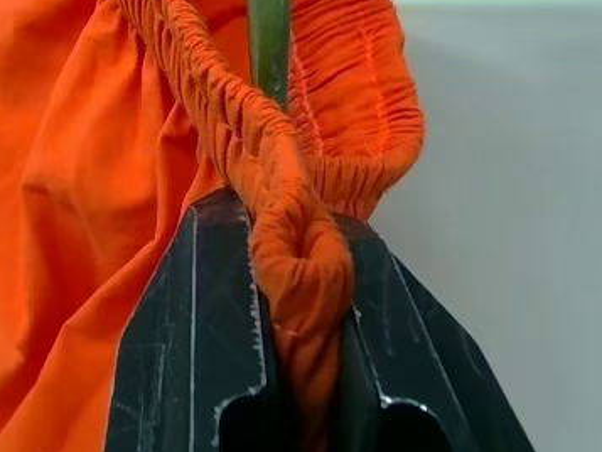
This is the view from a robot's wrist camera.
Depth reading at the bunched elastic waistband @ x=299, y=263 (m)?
0.065 meters
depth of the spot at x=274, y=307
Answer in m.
0.065 meters
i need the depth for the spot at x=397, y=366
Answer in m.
0.063 meters
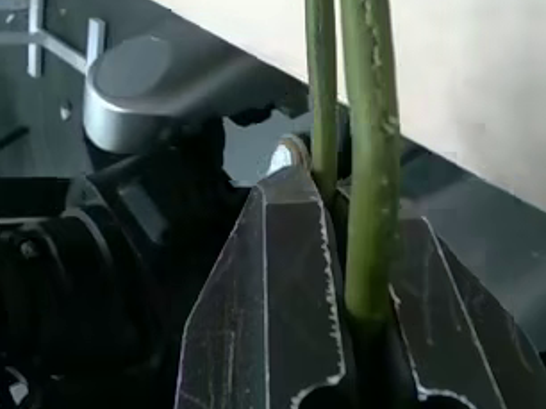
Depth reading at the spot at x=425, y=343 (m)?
0.062 meters
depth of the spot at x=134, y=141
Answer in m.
0.449 meters
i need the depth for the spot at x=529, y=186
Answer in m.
0.114 meters
